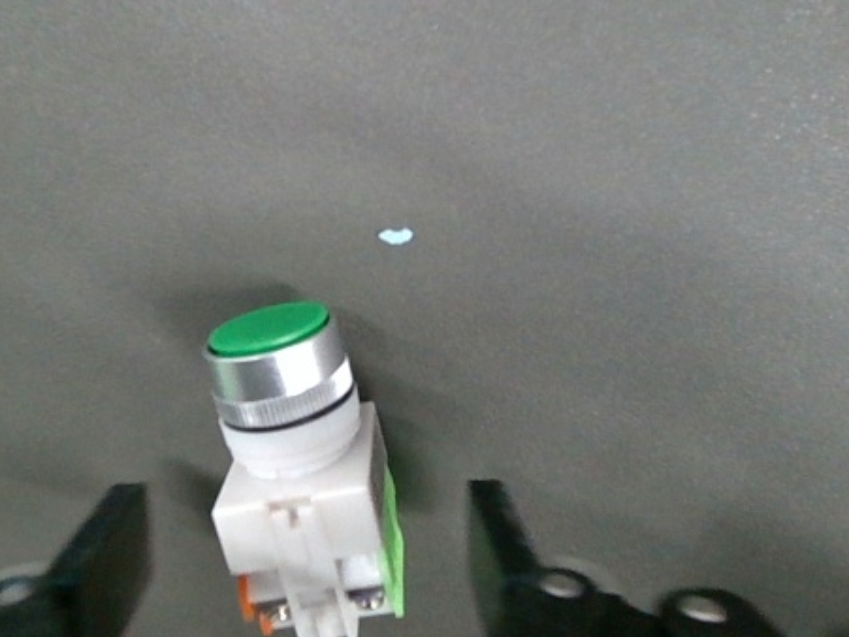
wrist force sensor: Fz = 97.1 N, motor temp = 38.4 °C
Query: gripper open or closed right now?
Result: Open, fingers apart
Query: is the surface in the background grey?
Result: Yes, the background surface is grey.
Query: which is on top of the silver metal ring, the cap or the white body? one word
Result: Cap
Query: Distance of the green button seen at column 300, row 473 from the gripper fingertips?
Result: roughly 0.035 m
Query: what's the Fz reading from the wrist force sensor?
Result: The wrist force sensor reads 97.1 N for Fz.
